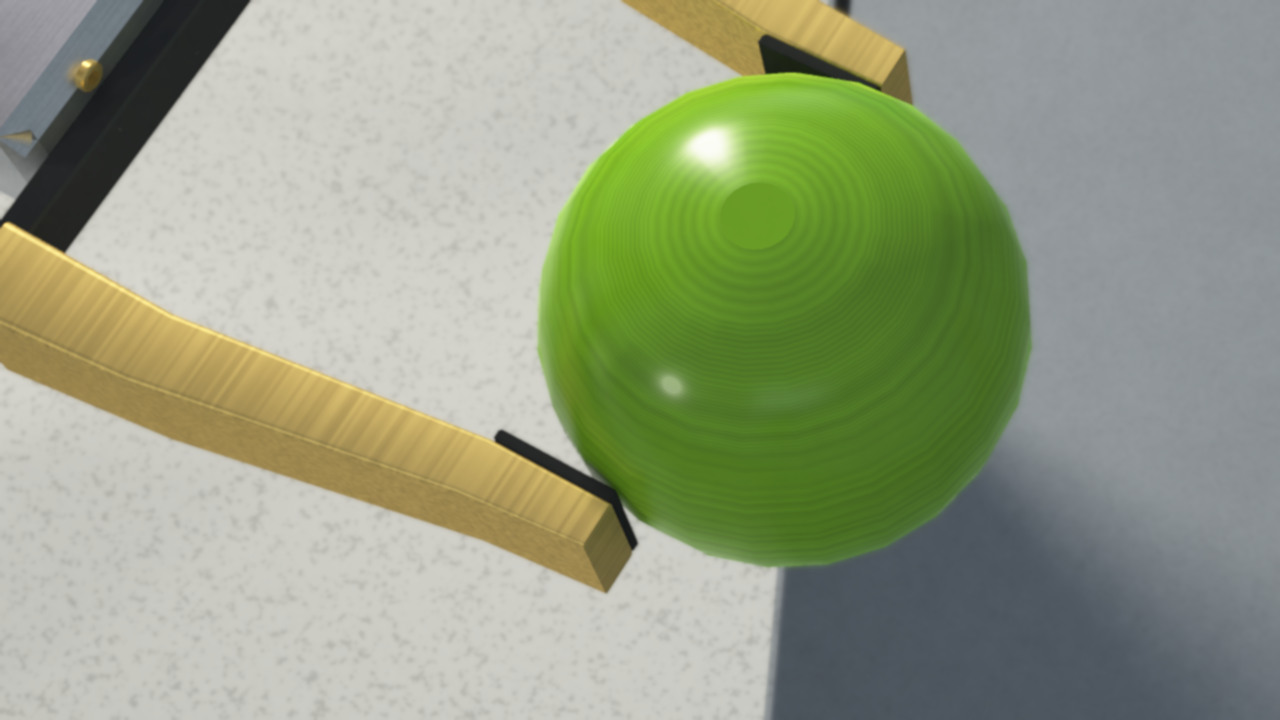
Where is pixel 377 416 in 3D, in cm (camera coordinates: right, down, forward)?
(-3.7, 0.8, 40.0)

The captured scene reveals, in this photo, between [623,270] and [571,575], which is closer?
[623,270]

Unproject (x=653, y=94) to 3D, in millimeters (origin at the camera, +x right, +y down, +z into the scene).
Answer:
(4, -79, 840)

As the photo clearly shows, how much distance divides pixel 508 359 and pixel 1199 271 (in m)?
0.879

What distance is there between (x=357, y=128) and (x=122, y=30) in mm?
397

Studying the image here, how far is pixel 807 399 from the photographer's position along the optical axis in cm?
37.0

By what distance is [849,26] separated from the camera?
0.415 m

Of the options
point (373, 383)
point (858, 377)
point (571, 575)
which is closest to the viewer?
point (858, 377)

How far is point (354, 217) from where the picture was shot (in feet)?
2.671

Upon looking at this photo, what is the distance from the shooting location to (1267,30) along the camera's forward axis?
1.689m

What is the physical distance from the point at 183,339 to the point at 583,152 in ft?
1.396

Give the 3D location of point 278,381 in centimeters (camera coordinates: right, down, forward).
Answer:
(-5.2, 0.3, 40.4)

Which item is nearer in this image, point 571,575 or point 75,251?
point 571,575

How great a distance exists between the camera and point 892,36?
5.526 ft

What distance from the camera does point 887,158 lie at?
0.379 meters

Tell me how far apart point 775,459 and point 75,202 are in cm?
12.7

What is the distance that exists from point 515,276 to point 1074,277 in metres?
0.834

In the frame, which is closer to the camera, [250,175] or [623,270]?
[623,270]

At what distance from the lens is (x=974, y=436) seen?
0.384 meters

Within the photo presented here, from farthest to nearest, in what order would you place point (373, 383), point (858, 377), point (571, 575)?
point (373, 383)
point (571, 575)
point (858, 377)

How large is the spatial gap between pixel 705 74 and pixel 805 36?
0.430 m

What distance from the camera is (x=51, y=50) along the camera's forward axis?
16.94 inches

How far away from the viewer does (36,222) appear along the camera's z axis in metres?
0.428
